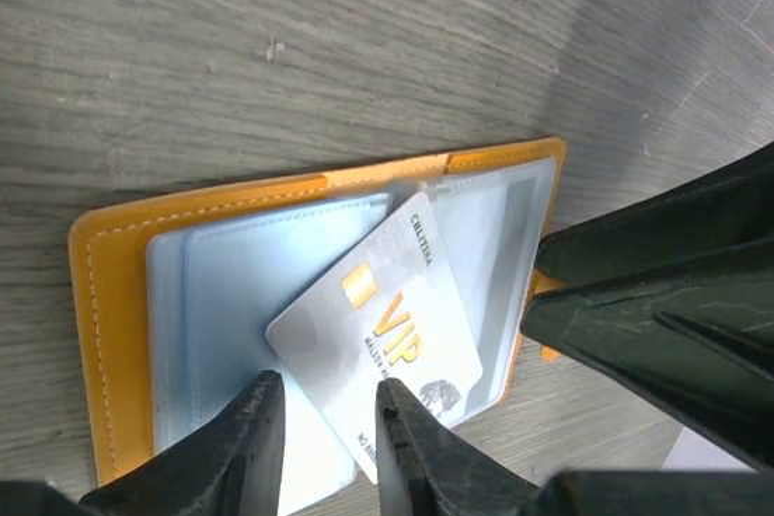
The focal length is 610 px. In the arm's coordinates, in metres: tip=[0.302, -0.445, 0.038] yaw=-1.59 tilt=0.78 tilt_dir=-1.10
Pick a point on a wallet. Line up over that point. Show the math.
Wallet: pixel (194, 261)
Going straight down, the gripper lands at: (306, 373)
Gap right in the image ≈ -0.026 m
Gap up in the image ≈ 0.039 m
Image right, in the arm's axes = (cos(yaw), sin(yaw)) = (cos(-1.59), sin(-1.59)) = (-0.019, -1.000)
Image up, in the arm's axes = (-sin(yaw), cos(yaw)) = (1.000, -0.019)
Move = gap right × image right + gap up × image up = -0.026 × (-0.019, -1.000) + 0.039 × (1.000, -0.019) = (0.039, 0.025) m
Goal = tip + move = (0.302, -0.445) + (0.039, 0.025) = (0.341, -0.420) m
Distance to move = √(0.039² + 0.025²) = 0.046 m
Lined up before the move (within 0.02 m)? 0.046 ≥ 0.02, so no
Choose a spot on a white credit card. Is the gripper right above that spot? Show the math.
White credit card: pixel (375, 326)
Going straight down, the gripper lands at: (306, 373)
Gap right in the image ≈ 0.022 m
Gap up in the image ≈ 0.006 m
Image right, in the arm's axes = (cos(yaw), sin(yaw)) = (cos(-1.59), sin(-1.59)) = (-0.019, -1.000)
Image up, in the arm's axes = (-sin(yaw), cos(yaw)) = (1.000, -0.019)
Move = gap right × image right + gap up × image up = 0.022 × (-0.019, -1.000) + 0.006 × (1.000, -0.019) = (0.006, -0.022) m
Goal = tip + move = (0.302, -0.445) + (0.006, -0.022) = (0.308, -0.467) m
Distance to move = √(0.006² + (-0.022)²) = 0.023 m
Lined up (within 0.02 m)? 0.023 ≥ 0.02, so no
